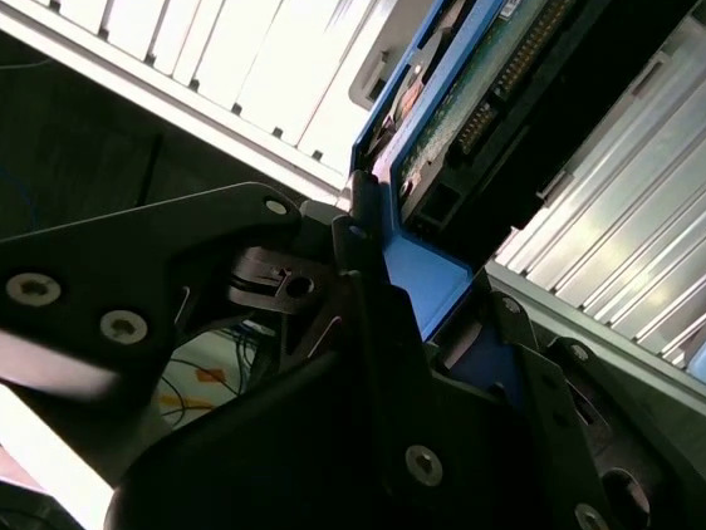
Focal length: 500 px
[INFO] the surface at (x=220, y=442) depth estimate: 6 centimeters.
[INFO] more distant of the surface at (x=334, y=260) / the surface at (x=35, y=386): The surface at (x=334, y=260).
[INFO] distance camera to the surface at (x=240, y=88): 43 centimeters.
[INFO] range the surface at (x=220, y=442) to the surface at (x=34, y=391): 3 centimeters.
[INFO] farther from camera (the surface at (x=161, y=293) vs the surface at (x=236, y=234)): The surface at (x=236, y=234).
